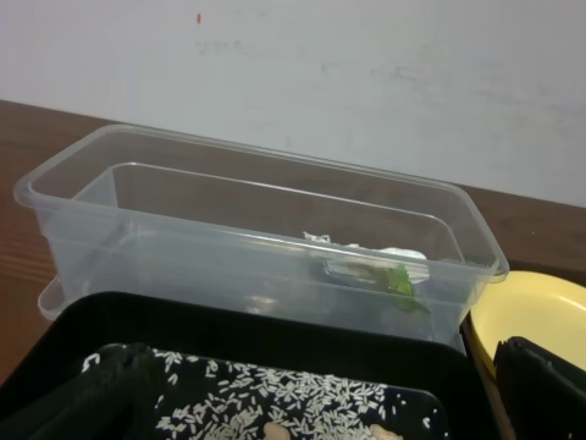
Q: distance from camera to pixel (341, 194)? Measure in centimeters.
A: roughly 35.7 cm
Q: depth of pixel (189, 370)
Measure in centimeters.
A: roughly 26.8 cm
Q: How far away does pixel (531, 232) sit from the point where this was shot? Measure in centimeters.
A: roughly 50.2 cm
